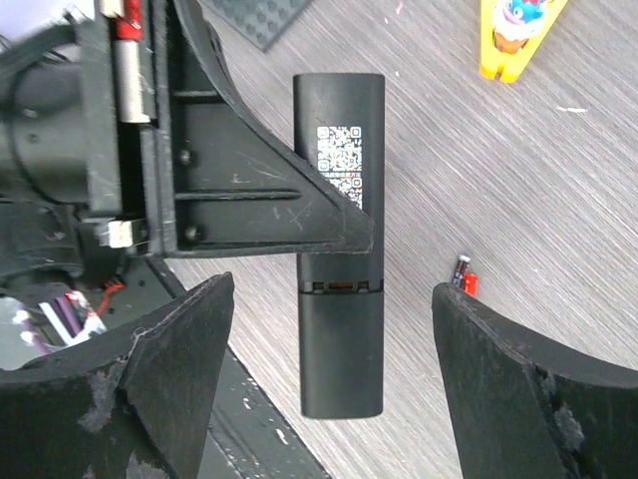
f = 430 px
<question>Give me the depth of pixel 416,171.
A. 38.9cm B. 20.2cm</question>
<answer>A</answer>
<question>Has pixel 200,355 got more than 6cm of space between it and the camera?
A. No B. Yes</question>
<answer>B</answer>
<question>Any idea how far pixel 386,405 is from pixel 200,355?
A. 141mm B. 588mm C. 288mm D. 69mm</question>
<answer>C</answer>
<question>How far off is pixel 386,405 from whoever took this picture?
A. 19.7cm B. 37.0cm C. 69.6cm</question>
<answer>B</answer>
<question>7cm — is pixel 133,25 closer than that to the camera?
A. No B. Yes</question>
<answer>A</answer>
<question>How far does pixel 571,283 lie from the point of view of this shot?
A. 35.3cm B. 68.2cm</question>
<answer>A</answer>
